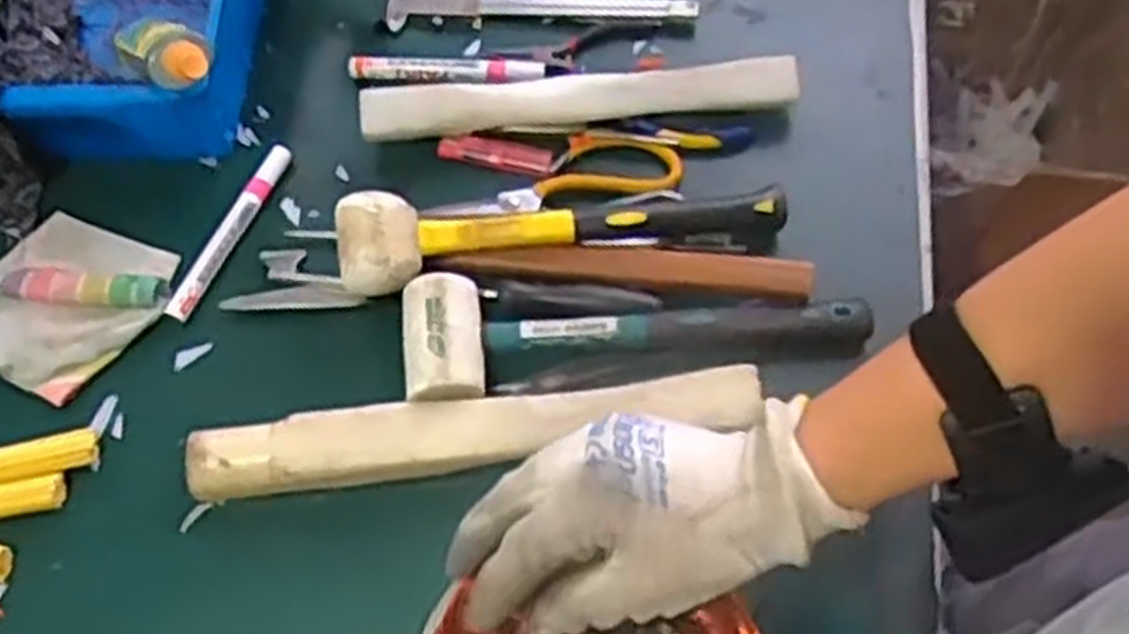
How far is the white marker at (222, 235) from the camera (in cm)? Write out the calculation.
Edges: (286, 147), (171, 319)
Real size across the view ≈ 13.8 cm
Size in the image = √((286 − 171)² + (319 − 147)²) = 207 px
Focal length ≈ 1110 px
Distance from the camera = focal length × real size / size in the image = 1110 × 13.8 / 207 = 74.0 cm
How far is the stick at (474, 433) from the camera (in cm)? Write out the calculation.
Edges: (184, 465), (765, 400)
Real size across the view ≈ 34.4 cm
Size in the image = √((765 − 184)² + (465 − 400)²) = 585 px
Distance from the camera = focal length × real size / size in the image = 1110 × 34.4 / 585 = 65.3 cm
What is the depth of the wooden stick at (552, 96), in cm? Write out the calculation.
Edges: (358, 118), (799, 85)
Real size across the view ≈ 30.2 cm
Size in the image = √((799 − 358)² + (118 − 85)²) = 442 px
Distance from the camera = focal length × real size / size in the image = 1110 × 30.2 / 442 = 75.8 cm
